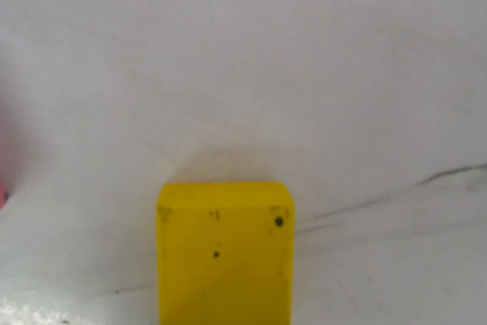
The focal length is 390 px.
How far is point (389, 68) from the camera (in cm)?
10.0
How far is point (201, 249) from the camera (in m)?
0.081
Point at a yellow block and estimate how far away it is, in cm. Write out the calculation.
Pixel: (224, 226)
Edge pixels: (160, 320), (290, 318)
Span in pixels = sqrt((290 - 160)**2 + (320 - 318)**2) = 130 px
True span ~ 2.8 cm
Depth = focal length * true span / span in pixels = 390 * 2.8 / 130 = 8.4 cm
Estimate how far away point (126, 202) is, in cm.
9.7
